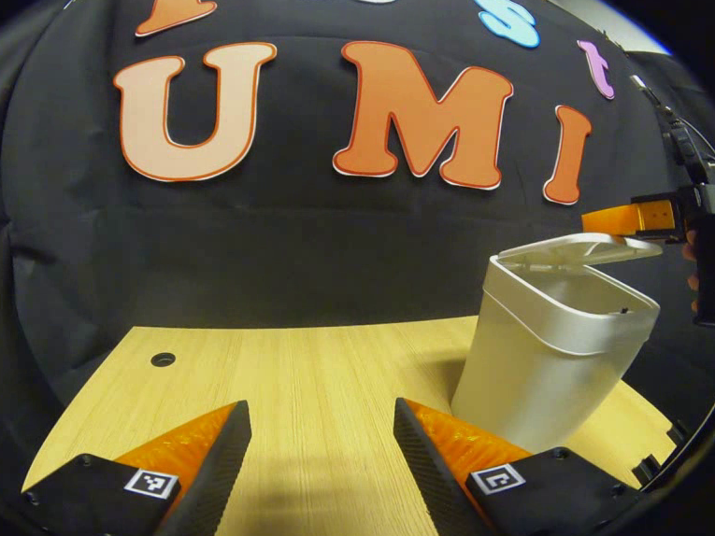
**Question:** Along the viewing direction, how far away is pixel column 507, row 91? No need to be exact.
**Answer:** Roughly 49 cm.

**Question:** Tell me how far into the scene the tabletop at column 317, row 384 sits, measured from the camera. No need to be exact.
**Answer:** Roughly 49 cm.

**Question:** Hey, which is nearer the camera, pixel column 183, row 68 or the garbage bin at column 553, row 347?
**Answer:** The garbage bin at column 553, row 347.

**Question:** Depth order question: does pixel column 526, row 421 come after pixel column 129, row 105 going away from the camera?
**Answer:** No.

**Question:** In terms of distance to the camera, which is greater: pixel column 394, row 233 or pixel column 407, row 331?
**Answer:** Pixel column 407, row 331.

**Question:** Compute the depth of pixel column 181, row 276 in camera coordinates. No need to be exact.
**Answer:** Roughly 53 cm.

